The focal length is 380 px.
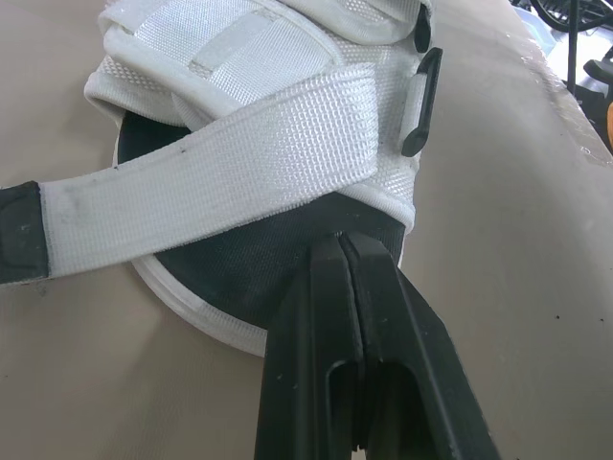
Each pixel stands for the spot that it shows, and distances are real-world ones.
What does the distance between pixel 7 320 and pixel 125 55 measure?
2.95 inches

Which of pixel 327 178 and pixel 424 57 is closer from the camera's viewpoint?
pixel 327 178

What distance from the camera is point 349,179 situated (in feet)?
0.29

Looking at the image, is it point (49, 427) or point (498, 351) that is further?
point (498, 351)

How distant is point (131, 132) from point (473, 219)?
0.13 metres

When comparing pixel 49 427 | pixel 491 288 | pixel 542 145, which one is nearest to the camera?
pixel 49 427

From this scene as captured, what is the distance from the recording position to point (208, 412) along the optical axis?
0.09 m

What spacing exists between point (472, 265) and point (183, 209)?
10.7 centimetres

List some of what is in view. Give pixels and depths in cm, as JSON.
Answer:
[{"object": "loose strap", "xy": [221, 176], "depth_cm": 8.6}]

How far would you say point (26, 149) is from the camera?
123 millimetres

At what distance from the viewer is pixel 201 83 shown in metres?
0.10

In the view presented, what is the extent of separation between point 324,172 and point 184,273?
0.04m

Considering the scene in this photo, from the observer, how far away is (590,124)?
0.855ft

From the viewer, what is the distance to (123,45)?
99mm

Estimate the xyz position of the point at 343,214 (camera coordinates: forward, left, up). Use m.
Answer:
(0.108, -0.010, 0.004)

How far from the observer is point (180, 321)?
100 millimetres

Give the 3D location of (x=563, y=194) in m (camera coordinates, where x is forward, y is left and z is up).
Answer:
(0.195, -0.133, 0.019)

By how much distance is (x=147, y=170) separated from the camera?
0.09m
